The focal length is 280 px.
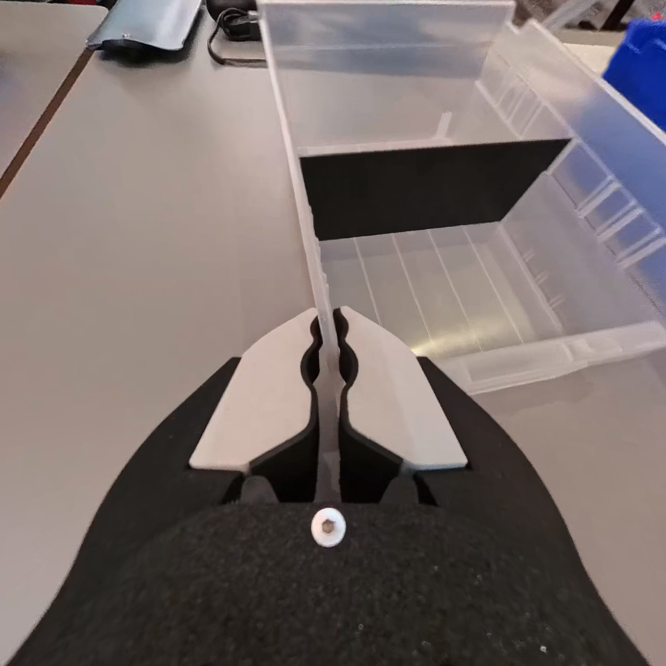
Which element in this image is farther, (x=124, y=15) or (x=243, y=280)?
(x=124, y=15)

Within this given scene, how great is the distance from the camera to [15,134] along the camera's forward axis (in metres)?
0.287

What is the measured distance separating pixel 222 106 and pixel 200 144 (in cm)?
7.1

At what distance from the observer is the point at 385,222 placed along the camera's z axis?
23.8cm

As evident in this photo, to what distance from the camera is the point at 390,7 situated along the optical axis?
0.712ft

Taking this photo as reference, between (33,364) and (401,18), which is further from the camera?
(401,18)

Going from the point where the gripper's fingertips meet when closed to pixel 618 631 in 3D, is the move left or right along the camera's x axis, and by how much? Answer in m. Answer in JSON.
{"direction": "right", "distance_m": 0.044}

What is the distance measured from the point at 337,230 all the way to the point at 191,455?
0.208 meters

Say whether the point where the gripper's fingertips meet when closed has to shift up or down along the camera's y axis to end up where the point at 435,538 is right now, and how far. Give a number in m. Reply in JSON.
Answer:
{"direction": "down", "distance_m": 0.045}

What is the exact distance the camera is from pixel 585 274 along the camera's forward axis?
0.654 feet

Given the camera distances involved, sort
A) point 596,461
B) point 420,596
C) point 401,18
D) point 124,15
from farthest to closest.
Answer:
point 124,15
point 401,18
point 596,461
point 420,596

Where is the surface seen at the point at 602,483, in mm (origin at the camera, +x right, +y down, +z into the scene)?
(167, 94, 174)

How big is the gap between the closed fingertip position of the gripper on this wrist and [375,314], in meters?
0.081

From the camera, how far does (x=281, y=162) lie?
0.940ft

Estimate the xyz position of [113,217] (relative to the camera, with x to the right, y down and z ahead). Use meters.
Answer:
(-0.192, -0.101, 0.244)

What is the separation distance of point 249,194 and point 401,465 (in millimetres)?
274

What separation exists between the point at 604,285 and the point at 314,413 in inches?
8.90

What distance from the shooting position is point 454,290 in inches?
8.99

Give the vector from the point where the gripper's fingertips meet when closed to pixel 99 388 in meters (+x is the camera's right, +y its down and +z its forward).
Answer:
(-0.151, 0.046, 0.039)

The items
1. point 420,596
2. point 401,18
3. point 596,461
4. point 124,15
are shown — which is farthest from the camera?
point 124,15

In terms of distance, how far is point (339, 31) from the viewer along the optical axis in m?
0.224

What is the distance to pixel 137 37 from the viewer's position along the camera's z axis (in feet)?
1.091

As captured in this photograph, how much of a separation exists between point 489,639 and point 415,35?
13.94 inches

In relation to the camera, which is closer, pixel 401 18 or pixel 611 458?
pixel 611 458

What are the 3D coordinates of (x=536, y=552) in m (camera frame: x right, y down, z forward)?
(0.036, 0.039, 0.049)

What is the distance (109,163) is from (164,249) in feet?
0.427

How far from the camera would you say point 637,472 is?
17.7cm
